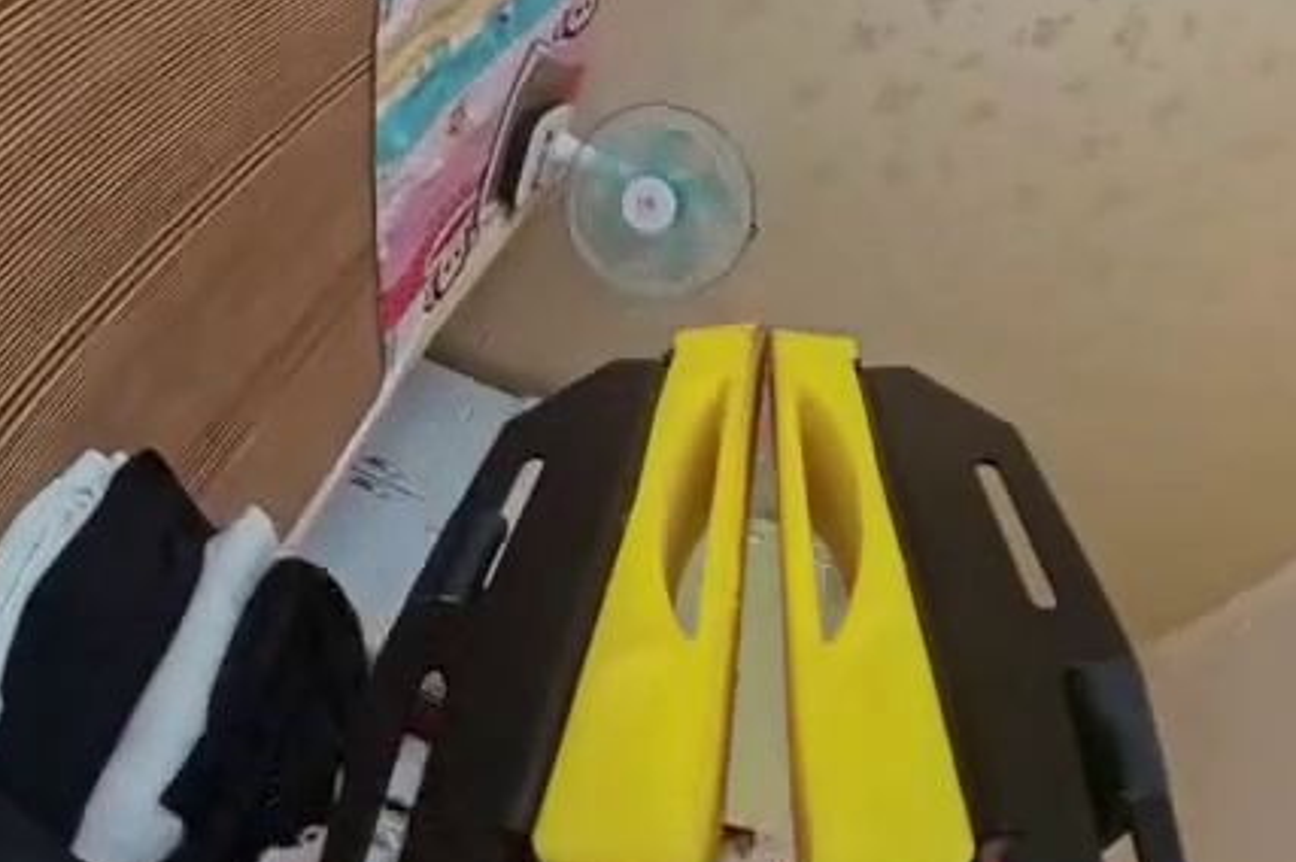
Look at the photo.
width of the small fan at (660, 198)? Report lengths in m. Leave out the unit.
0.3
